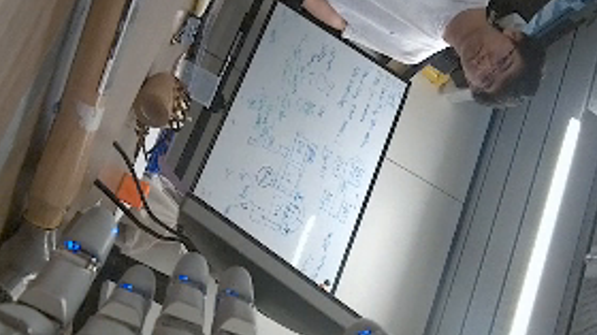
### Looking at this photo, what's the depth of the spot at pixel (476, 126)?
about 2.963 meters

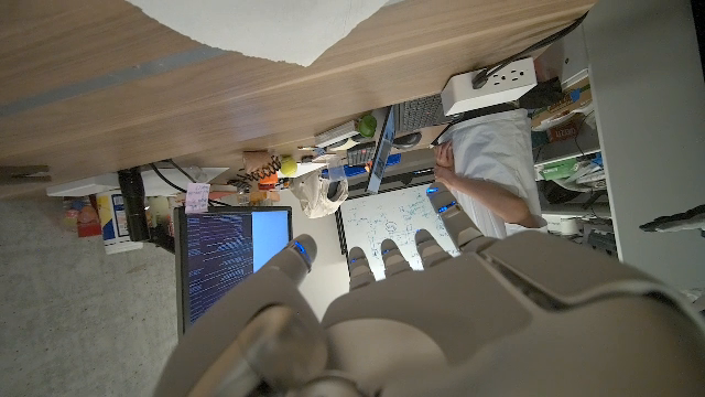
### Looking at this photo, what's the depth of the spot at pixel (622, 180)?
about 1.060 meters

